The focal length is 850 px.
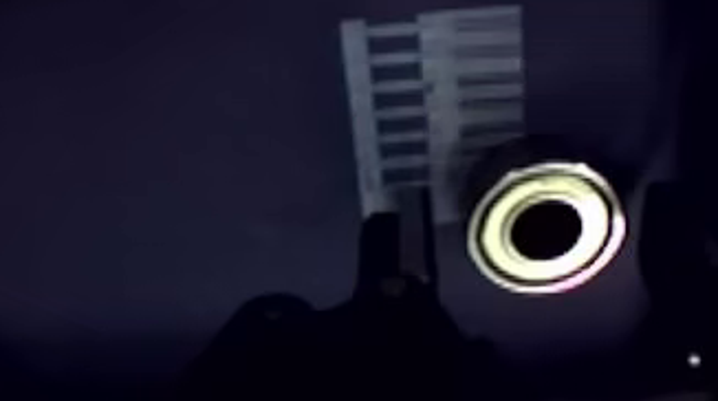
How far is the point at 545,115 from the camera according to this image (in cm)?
17.4

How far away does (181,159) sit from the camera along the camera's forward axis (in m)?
0.18

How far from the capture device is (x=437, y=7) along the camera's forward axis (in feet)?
0.53

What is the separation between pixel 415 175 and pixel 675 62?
0.199ft

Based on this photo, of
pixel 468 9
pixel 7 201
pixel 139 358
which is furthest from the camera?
pixel 139 358

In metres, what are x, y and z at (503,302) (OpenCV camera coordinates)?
(0.034, 0.024, 0.198)

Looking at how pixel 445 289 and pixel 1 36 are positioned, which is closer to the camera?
pixel 1 36

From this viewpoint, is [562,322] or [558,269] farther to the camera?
[562,322]

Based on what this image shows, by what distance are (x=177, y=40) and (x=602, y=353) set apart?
0.13 metres

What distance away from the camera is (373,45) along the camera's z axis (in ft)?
0.54

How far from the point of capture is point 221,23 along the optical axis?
0.16m

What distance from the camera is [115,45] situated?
0.17m

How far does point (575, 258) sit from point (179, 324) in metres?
0.10

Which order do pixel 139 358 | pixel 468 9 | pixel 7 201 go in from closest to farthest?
1. pixel 468 9
2. pixel 7 201
3. pixel 139 358

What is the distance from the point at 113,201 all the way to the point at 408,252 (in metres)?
0.08

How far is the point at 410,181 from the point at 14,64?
0.296ft

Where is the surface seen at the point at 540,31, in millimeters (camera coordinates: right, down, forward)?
(36, -33, 164)

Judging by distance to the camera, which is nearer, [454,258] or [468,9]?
[468,9]

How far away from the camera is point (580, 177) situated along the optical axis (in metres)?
0.17

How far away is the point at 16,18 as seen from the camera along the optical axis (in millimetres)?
165

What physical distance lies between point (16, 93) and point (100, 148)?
2.3 centimetres

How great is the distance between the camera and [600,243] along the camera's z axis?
17.7 cm

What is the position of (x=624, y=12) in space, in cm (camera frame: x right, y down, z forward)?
(5.3, -3.7, 16.1)
